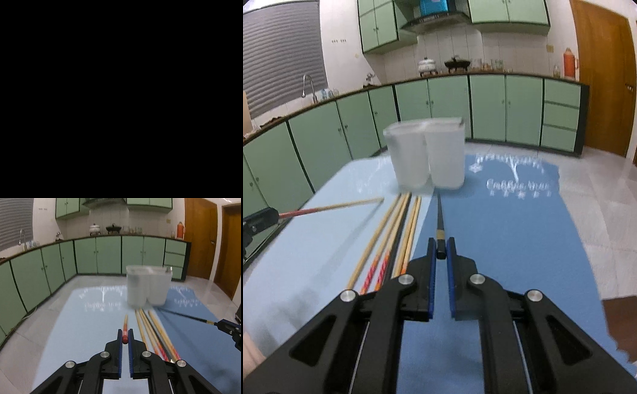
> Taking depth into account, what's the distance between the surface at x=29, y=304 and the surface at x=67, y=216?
around 1.97 m
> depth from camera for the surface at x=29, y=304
around 1.08 m
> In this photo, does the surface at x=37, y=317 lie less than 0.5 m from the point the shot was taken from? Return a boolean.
false
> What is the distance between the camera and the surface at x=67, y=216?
around 1.81 m
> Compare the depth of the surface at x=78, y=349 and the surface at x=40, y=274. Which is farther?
the surface at x=40, y=274
